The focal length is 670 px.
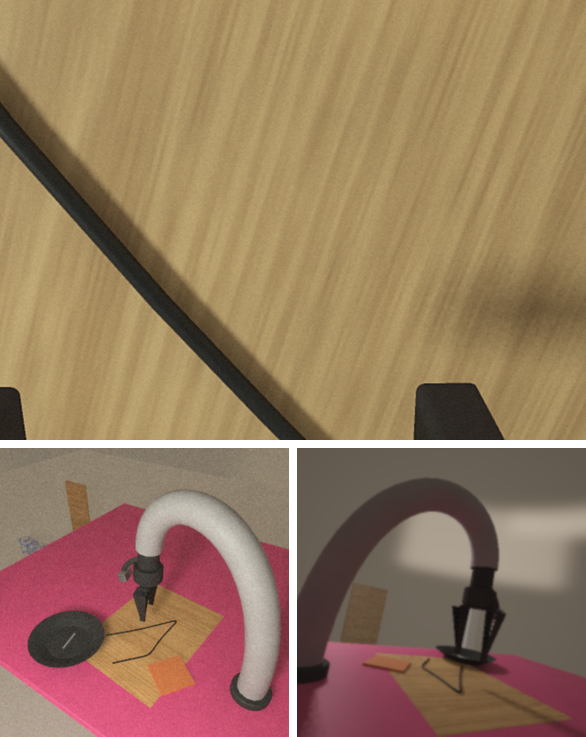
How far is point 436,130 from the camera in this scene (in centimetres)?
14.3

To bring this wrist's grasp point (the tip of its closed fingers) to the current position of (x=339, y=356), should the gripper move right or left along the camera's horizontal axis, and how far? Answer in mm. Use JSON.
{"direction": "right", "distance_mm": 23}

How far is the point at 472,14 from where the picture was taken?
13.7 cm

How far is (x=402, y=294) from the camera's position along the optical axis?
0.506 feet

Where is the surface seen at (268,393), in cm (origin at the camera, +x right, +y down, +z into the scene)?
(-0.6, 4.2, 16.1)

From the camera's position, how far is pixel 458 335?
158 mm

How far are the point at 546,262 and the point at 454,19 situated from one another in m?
0.058

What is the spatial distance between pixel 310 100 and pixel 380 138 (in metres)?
0.017

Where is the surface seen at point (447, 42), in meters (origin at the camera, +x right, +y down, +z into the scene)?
(0.032, -0.036, 0.138)

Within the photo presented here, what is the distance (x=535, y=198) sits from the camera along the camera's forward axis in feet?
0.487

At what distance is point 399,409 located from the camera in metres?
0.163

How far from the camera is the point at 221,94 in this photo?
140 mm

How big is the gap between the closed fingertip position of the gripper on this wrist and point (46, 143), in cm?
7.4

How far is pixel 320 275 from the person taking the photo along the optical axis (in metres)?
0.152

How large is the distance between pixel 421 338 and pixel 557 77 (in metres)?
0.065

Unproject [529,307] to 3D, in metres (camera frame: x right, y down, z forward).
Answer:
(0.054, 0.020, 0.156)

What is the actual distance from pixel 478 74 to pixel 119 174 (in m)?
0.079

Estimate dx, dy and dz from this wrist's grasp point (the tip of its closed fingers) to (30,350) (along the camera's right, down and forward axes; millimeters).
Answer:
(-50, -1, 51)

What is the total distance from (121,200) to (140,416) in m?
0.055

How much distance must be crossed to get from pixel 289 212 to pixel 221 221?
0.050 ft

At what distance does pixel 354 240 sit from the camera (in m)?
0.150
